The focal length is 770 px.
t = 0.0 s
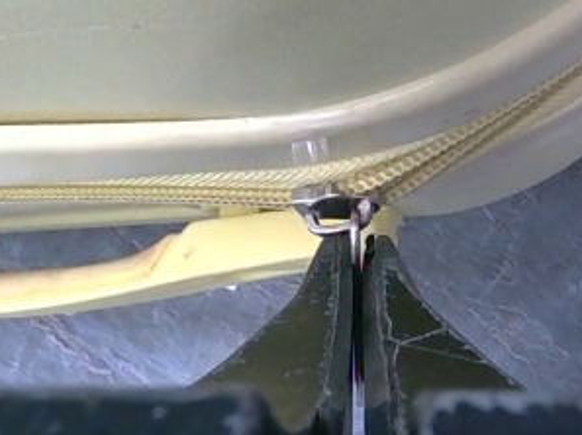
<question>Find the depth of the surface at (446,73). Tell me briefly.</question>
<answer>That's 4.1 inches.</answer>
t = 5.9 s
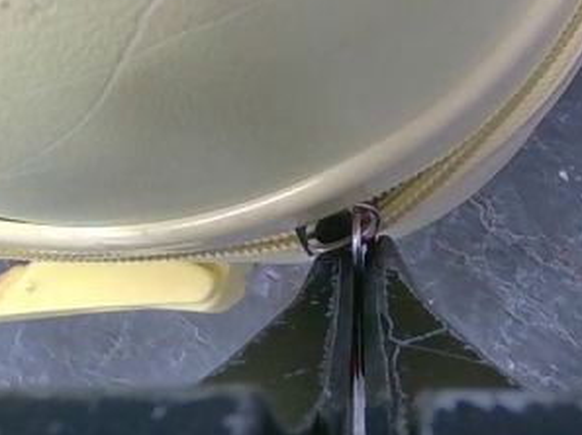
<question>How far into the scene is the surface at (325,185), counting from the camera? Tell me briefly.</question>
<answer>The depth is 4.4 inches.</answer>
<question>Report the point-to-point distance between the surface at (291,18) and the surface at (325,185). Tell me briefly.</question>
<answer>Around 1.2 inches, point to point.</answer>
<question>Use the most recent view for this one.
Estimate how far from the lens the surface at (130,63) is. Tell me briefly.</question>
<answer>It's 3.5 inches away.</answer>
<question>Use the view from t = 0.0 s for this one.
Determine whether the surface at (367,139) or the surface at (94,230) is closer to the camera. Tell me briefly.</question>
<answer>The surface at (367,139) is closer.</answer>
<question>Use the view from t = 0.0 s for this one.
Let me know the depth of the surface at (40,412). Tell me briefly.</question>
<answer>I'd say 1.4 inches.</answer>
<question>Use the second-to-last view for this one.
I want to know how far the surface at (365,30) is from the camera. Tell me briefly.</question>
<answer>3.6 inches from the camera.</answer>
